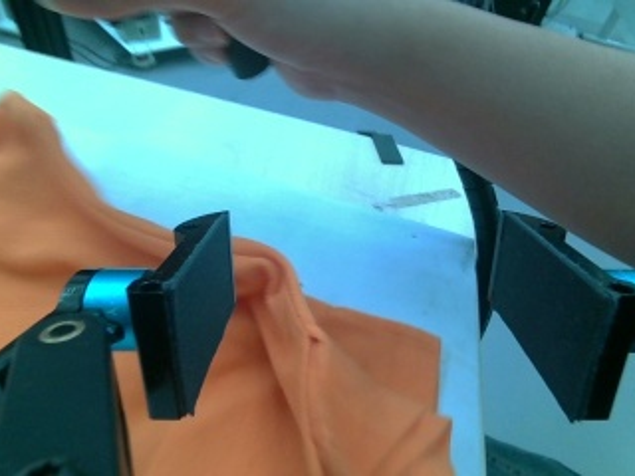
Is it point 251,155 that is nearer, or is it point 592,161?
point 592,161

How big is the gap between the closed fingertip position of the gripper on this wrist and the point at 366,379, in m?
0.102

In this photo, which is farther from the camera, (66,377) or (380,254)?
(380,254)

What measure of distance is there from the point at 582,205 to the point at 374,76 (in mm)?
105

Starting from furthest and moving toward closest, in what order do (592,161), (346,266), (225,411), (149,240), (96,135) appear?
(96,135) → (346,266) → (149,240) → (225,411) → (592,161)

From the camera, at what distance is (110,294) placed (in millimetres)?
78

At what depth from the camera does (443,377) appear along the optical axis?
8.96 inches

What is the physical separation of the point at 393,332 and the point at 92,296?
178mm

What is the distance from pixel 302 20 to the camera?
0.171m

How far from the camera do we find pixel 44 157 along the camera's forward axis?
248 mm

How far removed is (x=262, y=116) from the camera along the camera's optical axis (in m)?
0.394

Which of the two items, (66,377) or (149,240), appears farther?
(149,240)

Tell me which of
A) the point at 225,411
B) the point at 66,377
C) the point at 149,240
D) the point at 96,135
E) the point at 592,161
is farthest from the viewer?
the point at 96,135

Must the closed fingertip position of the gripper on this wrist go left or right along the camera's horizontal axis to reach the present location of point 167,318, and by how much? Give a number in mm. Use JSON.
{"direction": "left", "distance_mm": 37}

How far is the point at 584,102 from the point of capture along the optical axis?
0.165 metres

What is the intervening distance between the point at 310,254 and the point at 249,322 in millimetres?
69

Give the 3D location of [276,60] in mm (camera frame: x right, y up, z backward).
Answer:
(-18, 78, -189)

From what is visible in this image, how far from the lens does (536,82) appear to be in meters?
0.167

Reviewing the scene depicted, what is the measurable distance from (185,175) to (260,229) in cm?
7.5

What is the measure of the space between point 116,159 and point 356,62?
0.683ft

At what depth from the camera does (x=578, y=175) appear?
0.575ft

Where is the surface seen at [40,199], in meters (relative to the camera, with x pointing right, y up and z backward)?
(-0.152, 0.021, -0.238)

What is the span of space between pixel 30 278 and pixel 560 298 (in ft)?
0.790

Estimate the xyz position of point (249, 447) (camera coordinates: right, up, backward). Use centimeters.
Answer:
(-3.0, -9.2, -18.9)

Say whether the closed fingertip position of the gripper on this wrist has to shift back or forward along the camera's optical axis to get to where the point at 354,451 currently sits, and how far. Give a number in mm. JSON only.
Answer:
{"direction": "forward", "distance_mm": 60}

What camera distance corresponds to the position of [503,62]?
16.8 cm

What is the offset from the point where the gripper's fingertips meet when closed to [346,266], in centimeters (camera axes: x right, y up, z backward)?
(0.6, -1.1, -15.8)
